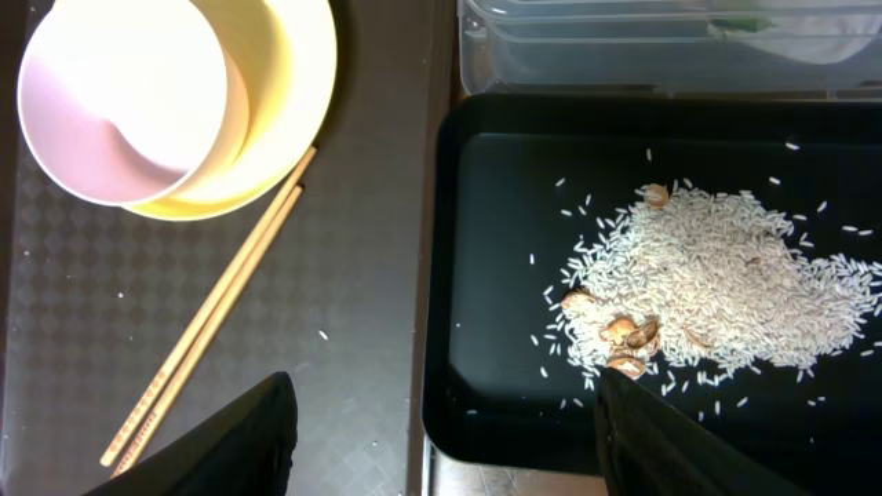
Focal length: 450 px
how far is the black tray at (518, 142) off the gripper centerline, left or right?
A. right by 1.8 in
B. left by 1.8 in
A

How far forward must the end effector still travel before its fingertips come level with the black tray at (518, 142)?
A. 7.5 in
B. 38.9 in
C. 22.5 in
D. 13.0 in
A

